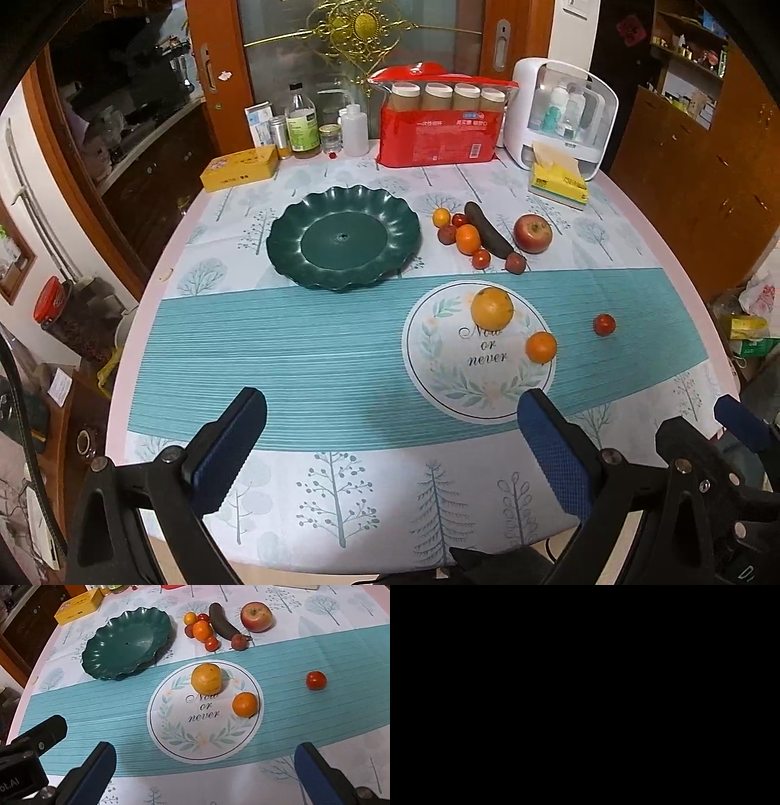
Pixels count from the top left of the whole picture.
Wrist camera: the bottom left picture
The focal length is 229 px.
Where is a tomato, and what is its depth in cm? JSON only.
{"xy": [316, 680], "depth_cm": 35.0}
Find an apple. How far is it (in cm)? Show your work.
Position in the image: (255, 616)
Endpoints: (249, 602), (264, 631)
Size in the image = √((264 - 249)² + (631 - 602)²) = 33 px
Actual size ≈ 6.8 cm
Depth = focal length · actual size / size in the image = 229 · 6.8 / 33 = 47.2 cm
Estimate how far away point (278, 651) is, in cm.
43.6
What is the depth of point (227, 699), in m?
0.392
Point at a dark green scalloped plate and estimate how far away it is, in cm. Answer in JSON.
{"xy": [100, 661], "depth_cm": 52.2}
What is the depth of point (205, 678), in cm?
37.4
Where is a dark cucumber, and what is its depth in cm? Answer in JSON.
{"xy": [223, 625], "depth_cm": 47.2}
